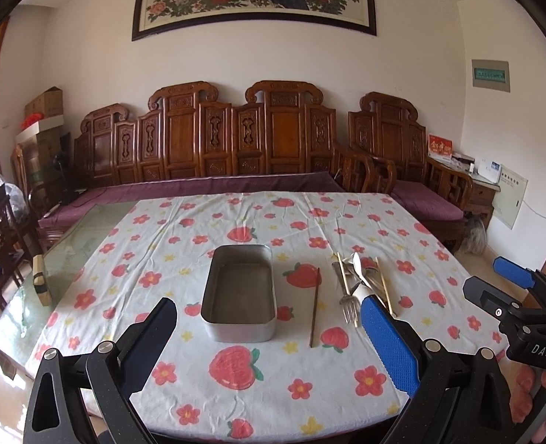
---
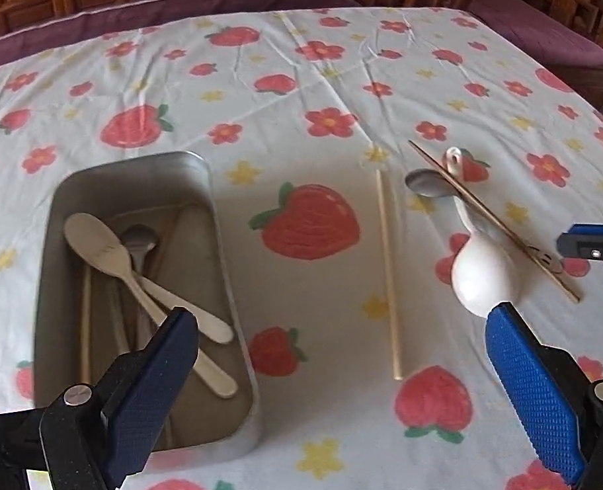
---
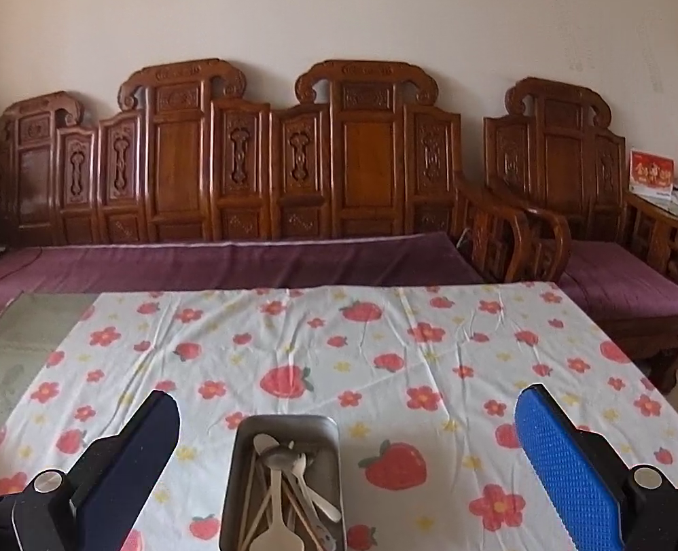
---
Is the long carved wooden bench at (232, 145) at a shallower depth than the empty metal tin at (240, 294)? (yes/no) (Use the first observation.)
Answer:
No
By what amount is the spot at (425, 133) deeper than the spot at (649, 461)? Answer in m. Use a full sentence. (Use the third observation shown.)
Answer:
Measured from the camera, the spot at (425, 133) sits behind the spot at (649, 461) by 1.02 m.
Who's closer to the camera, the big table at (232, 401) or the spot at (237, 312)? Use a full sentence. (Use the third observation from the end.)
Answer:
Between the big table at (232, 401) and the spot at (237, 312), the one that comes first in depth is the big table at (232, 401).
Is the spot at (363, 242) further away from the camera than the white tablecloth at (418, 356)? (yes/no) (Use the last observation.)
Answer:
Yes
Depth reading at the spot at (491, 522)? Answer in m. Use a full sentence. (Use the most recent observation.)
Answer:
Measured from the camera, the spot at (491, 522) is 0.39 m away.
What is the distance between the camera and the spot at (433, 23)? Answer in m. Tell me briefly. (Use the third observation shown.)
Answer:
The spot at (433, 23) is at a depth of 1.35 m.
